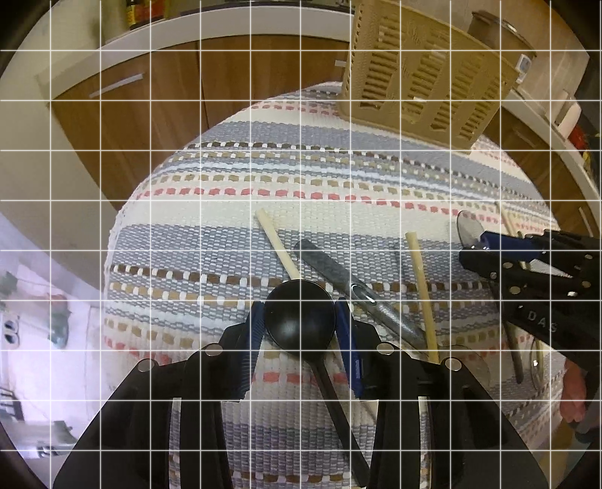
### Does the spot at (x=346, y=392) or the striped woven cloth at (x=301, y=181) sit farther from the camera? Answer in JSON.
{"value": "striped woven cloth at (x=301, y=181)"}

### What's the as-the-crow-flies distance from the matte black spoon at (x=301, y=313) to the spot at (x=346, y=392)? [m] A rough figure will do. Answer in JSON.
{"value_m": 0.06}

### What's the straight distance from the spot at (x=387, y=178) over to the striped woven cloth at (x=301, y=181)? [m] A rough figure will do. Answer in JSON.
{"value_m": 0.07}

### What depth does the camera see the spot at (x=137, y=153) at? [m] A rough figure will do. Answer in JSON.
{"value_m": 0.41}

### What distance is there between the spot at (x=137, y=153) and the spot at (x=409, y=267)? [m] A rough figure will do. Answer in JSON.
{"value_m": 0.57}

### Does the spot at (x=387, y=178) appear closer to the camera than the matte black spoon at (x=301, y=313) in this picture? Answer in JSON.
{"value": false}

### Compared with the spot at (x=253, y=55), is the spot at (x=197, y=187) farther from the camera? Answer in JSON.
{"value": false}

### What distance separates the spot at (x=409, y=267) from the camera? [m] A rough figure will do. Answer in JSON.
{"value_m": 0.15}

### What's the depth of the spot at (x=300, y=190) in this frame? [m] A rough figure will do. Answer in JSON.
{"value_m": 0.17}

